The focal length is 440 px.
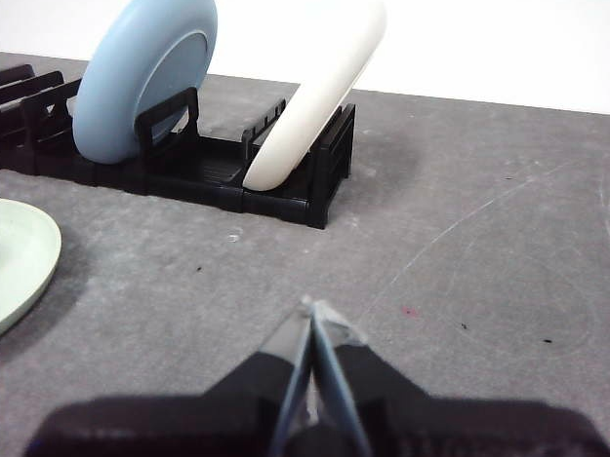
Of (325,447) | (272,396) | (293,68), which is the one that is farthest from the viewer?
(293,68)

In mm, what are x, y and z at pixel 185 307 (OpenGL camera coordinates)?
(-81, -54, -303)

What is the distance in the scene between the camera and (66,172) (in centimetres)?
44.2

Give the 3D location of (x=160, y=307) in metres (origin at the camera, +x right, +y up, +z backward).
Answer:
(-0.098, -0.054, -0.303)

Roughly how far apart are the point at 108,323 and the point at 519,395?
25.5cm

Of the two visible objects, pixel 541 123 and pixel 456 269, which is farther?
pixel 541 123

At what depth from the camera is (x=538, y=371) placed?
264 millimetres

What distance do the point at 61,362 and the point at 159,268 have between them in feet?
0.311

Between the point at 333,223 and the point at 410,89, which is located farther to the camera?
the point at 410,89

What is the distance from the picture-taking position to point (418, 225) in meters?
0.396

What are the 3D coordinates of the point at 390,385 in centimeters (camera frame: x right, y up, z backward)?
(1.6, -3.0, -8.3)

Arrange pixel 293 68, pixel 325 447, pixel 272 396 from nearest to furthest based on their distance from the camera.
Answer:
pixel 272 396 < pixel 325 447 < pixel 293 68

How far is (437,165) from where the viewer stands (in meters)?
0.503

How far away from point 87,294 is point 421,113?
51.4 centimetres

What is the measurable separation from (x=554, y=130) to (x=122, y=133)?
0.549 m

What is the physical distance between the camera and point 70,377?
10.00 inches

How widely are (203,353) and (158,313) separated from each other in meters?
0.050

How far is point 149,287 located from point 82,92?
6.14 inches

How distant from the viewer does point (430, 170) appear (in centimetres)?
49.3

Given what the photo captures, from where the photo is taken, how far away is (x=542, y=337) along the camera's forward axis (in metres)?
0.285

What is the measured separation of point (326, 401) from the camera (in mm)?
101

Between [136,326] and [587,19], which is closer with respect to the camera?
[136,326]

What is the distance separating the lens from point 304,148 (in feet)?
1.078
